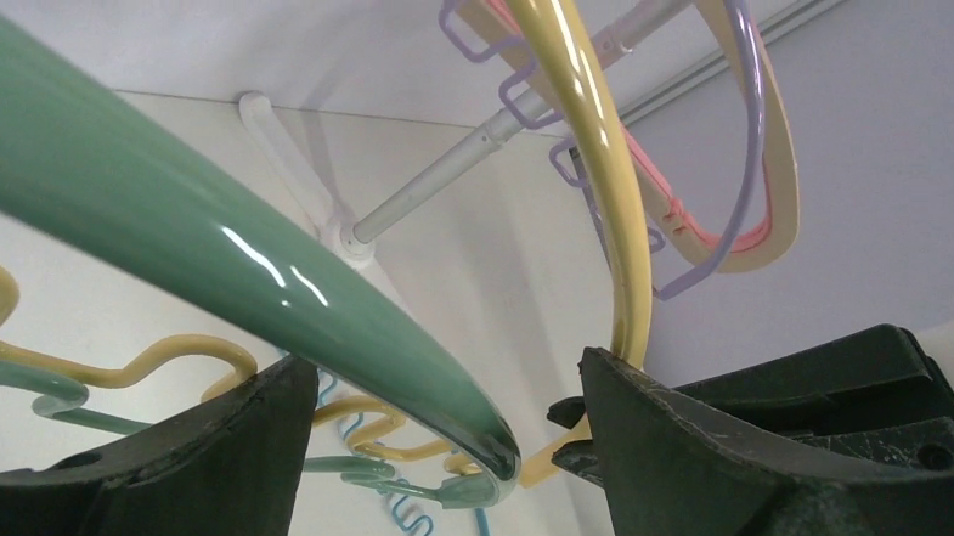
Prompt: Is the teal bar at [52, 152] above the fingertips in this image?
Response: yes

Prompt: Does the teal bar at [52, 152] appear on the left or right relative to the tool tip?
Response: left

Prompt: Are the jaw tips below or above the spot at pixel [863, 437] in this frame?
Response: above

